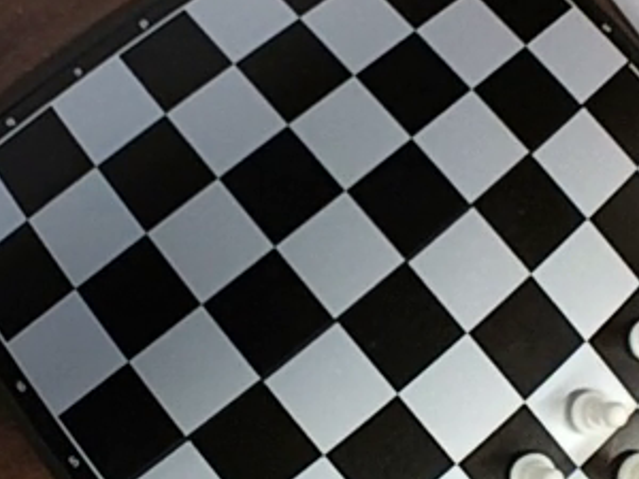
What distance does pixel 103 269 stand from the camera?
0.784 feet

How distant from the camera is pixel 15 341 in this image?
232 millimetres

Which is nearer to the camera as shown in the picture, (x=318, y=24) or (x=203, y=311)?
(x=203, y=311)

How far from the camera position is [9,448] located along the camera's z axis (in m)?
0.24

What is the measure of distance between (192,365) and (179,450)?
1.14 inches

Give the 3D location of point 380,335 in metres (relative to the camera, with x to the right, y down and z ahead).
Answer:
(0.020, 0.032, 0.239)

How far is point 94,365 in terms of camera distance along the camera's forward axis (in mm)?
232

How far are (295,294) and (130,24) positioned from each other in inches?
4.77

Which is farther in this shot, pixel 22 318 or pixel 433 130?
pixel 433 130

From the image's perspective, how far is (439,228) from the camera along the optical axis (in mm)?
248

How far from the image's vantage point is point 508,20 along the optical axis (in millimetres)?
270

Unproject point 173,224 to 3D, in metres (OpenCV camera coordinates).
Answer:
(-0.050, -0.005, 0.244)

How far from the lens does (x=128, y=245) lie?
24.1 centimetres

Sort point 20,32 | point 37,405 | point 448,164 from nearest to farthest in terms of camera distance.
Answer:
1. point 37,405
2. point 448,164
3. point 20,32

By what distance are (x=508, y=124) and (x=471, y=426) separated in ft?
0.36

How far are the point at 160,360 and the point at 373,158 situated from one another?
0.10 m

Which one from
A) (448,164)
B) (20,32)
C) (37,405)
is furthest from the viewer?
(20,32)

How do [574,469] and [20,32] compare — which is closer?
[574,469]

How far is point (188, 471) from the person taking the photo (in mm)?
226

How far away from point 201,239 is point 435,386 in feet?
0.31

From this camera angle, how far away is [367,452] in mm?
230

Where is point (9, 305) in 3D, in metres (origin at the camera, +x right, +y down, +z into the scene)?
(-0.108, 0.024, 0.234)

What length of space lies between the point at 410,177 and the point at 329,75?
0.158 ft
